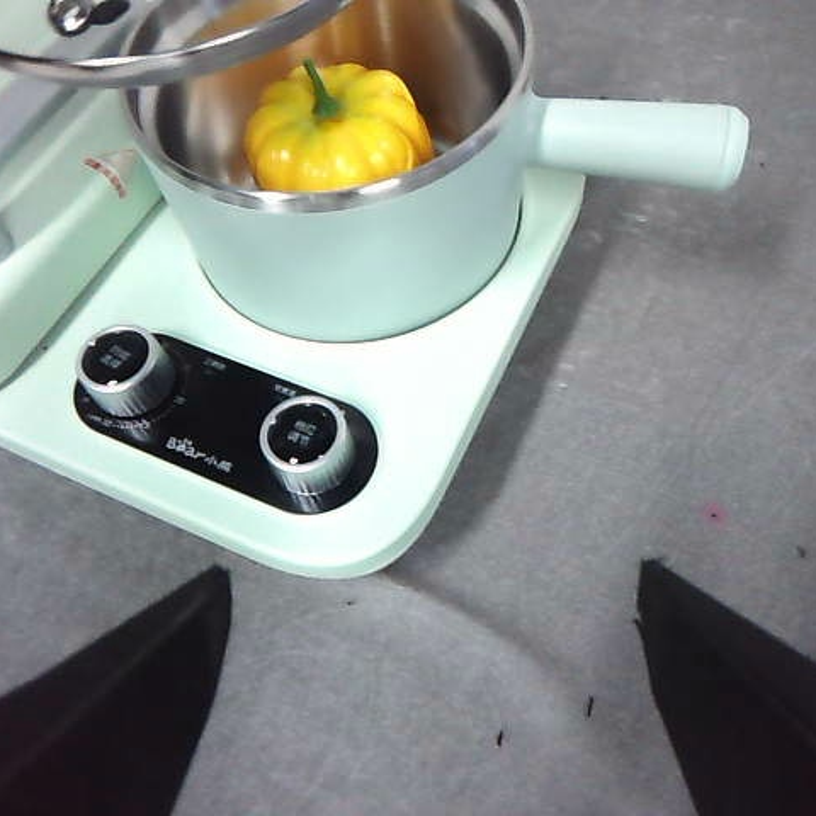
What distance is the yellow pumpkin from the robot's fingertips?
[A] 51.1 cm
[B] 24.5 cm
[B] 24.5 cm
